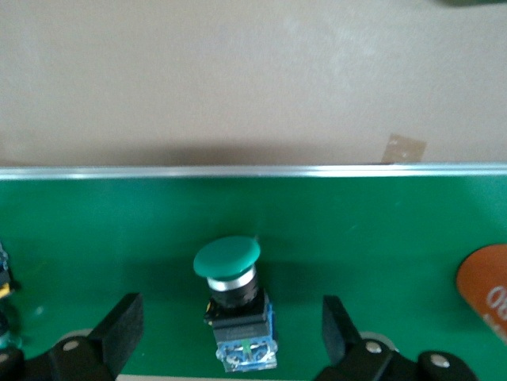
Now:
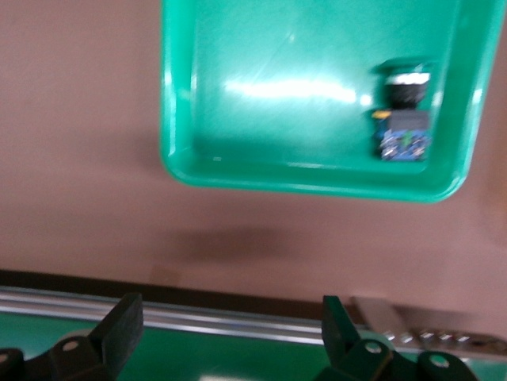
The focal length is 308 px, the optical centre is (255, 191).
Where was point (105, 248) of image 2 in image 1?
[330, 120]
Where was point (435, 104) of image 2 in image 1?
out of view
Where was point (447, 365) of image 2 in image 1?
on the gripper
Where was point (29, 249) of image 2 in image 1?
[232, 134]
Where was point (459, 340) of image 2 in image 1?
out of view
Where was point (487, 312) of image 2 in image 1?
out of view
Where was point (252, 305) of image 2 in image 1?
out of view
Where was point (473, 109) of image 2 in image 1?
out of view
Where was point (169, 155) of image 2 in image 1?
out of view
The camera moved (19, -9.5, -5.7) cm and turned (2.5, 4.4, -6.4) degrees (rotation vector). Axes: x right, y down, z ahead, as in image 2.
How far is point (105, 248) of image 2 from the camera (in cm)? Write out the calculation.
Same point in image 1: (330, 120)
Lens distortion: small
Without the rotation = (330, 120) rotated by (-2.5, -4.4, 6.4) degrees = (311, 142)
Shift in x = 311 - 105 = 206 px
Pixels from centre = 311 - 255 = 56 px
Depth = (focal length · move right - pixels from centre · move ahead) / shift = (308 · 19 - 56 · (-5.7)) / 206 = (5852 - (-319.2)) / 206 = 6171.2 / 206 = 30.0 cm
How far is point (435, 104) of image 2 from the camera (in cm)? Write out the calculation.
Same point in image 1: out of view, so can't triangulate
Estimated depth ≈ 26.2 cm
